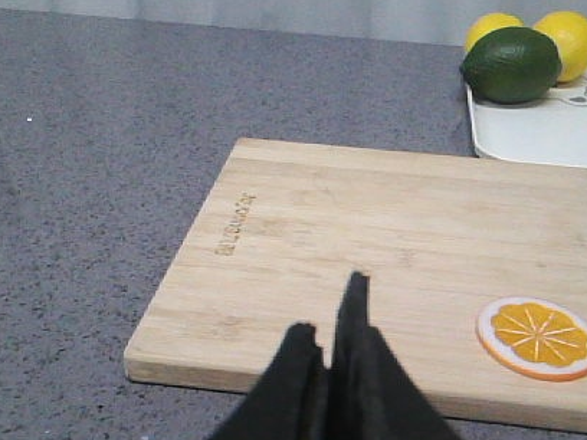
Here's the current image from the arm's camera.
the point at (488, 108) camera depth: 634 mm
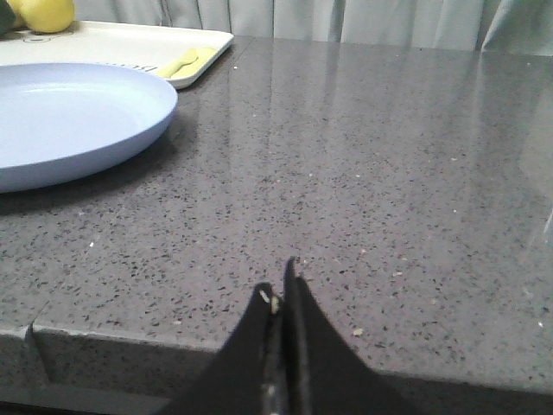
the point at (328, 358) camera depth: 76 mm
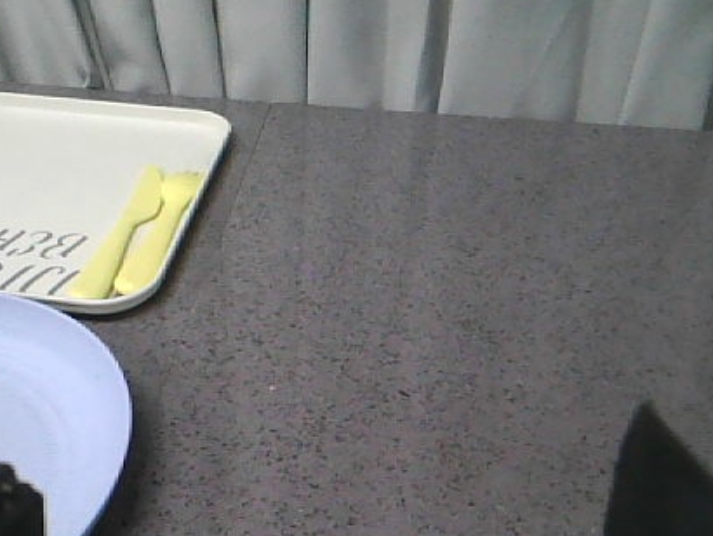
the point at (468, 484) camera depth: 390 mm
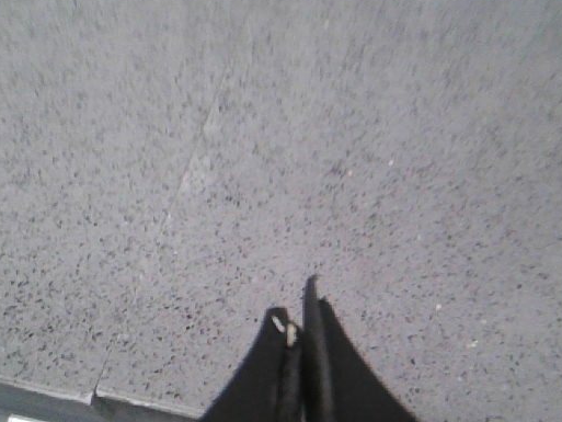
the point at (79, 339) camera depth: 253 mm
